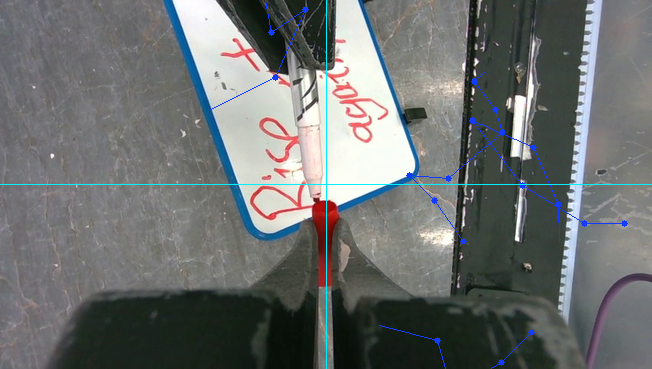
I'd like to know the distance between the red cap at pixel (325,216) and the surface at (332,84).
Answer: approximately 223mm
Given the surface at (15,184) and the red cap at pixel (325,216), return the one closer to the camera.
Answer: the red cap at pixel (325,216)
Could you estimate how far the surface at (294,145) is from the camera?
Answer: approximately 293mm
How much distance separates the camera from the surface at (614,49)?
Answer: approximately 357mm
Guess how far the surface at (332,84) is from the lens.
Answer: approximately 328mm
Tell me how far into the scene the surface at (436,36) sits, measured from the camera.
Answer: approximately 383mm
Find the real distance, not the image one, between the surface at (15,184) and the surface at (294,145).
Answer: approximately 464mm
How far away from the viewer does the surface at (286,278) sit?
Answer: approximately 83mm
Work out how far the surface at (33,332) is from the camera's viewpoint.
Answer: approximately 490mm
